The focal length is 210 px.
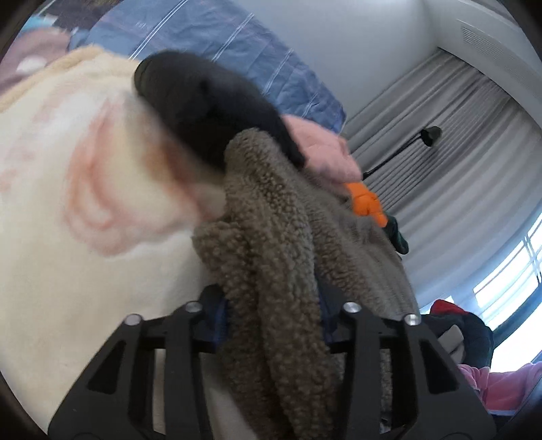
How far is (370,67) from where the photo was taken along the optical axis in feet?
3.987

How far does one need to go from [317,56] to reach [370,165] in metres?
0.931

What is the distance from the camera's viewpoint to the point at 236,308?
0.089 meters

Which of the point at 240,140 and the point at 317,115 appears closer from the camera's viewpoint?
the point at 240,140

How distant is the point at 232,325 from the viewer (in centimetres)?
8.6

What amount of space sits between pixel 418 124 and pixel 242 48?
4.597ft

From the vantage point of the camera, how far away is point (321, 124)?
1310 mm

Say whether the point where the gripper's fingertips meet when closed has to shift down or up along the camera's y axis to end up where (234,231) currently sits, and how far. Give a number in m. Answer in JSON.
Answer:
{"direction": "up", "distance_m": 0.027}

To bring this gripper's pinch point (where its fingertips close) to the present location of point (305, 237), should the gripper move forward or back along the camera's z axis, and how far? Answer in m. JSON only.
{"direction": "back", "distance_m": 0.027}

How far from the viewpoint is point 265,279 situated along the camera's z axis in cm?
9.0

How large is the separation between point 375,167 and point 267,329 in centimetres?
167.6

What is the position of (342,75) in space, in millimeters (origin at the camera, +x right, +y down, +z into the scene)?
(548, -1053, 1243)

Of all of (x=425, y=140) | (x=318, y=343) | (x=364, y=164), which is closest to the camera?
(x=318, y=343)

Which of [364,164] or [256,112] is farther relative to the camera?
[364,164]

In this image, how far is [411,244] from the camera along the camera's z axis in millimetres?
1224

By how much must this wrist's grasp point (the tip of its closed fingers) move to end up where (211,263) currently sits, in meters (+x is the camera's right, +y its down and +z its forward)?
(-0.028, -0.012, -0.032)

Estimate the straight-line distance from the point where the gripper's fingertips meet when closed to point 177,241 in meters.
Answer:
0.073

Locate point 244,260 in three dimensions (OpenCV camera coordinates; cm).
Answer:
(-1.2, 2.1, 9.8)

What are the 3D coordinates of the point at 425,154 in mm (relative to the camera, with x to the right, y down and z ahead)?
(1159, -462, 1193)

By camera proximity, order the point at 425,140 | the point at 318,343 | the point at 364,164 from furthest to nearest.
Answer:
the point at 364,164 > the point at 425,140 > the point at 318,343

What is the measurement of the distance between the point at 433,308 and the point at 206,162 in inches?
49.84

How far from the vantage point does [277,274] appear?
0.291 ft

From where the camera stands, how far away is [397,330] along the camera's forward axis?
0.062m

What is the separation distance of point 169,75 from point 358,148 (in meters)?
1.731

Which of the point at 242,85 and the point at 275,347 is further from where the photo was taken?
the point at 242,85

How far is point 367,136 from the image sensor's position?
156.4 centimetres

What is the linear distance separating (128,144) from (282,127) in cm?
19.0
